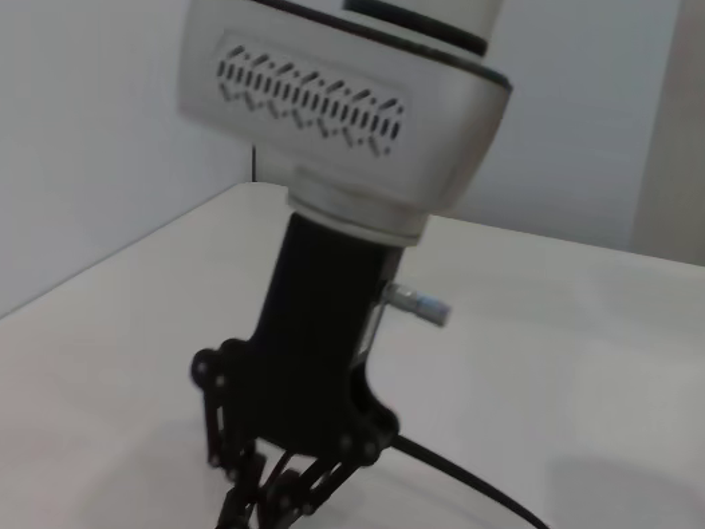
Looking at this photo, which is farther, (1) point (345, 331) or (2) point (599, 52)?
(2) point (599, 52)

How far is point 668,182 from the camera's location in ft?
3.655

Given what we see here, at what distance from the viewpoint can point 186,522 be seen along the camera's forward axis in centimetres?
39.6

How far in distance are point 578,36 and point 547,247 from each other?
0.181 m

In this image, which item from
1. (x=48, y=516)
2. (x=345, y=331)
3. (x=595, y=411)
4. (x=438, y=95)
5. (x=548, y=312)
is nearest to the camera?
(x=438, y=95)

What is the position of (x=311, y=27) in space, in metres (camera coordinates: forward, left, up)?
(0.239, 0.012, 0.070)

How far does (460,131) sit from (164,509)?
26.0 centimetres

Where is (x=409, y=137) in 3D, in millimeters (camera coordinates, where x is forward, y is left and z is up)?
(238, -17, 37)

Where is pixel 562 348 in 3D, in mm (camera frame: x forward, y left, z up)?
(559, -144, -58)

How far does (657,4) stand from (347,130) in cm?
51.8

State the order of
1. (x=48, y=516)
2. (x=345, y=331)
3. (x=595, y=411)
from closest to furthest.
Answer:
(x=345, y=331)
(x=48, y=516)
(x=595, y=411)

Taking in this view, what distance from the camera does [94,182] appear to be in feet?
1.976

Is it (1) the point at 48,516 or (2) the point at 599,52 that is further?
(2) the point at 599,52

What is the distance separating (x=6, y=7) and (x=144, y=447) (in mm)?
276

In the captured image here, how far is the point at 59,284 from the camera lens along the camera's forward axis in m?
0.593

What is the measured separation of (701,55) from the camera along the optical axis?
3.413ft

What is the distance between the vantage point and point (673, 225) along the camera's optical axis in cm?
113.3

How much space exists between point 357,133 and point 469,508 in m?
0.243

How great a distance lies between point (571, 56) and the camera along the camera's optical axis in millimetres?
698

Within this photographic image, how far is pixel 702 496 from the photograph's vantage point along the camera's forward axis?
1.415 ft

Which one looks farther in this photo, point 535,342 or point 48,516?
point 535,342

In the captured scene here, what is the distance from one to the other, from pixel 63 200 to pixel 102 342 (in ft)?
0.367

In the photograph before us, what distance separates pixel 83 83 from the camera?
1.877ft
